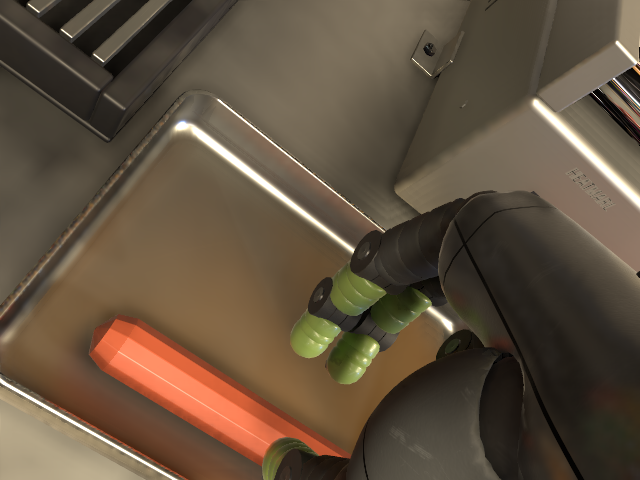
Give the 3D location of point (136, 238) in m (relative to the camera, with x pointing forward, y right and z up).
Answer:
(0.244, -0.079, 0.001)

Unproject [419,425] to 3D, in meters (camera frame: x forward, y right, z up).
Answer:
(0.099, 0.017, -0.032)

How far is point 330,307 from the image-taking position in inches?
7.40

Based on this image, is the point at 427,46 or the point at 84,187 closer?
the point at 84,187

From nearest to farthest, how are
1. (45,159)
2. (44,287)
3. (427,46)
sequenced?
(44,287)
(45,159)
(427,46)

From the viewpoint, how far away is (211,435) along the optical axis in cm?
21.9

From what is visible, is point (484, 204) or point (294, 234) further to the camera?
point (294, 234)

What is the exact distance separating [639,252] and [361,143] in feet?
0.54

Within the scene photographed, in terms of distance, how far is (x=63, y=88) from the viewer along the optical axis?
0.23 metres

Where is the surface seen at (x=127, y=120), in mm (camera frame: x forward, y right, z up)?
(256, -87, 54)

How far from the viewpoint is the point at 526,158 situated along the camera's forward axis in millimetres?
280

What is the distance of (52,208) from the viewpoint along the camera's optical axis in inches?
9.14

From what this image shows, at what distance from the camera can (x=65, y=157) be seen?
24.3 cm

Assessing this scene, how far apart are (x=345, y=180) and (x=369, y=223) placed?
0.05 m

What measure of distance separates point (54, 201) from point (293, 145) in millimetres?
130

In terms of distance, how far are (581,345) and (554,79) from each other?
19.3 cm

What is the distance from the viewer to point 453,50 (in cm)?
39.8

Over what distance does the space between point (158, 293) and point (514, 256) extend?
0.17 metres

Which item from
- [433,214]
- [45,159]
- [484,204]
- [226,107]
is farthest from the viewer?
[226,107]

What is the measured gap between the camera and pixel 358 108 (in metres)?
0.35

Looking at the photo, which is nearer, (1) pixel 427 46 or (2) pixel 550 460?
(2) pixel 550 460

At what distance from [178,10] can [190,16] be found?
3.8 centimetres

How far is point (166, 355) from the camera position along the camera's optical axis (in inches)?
8.26
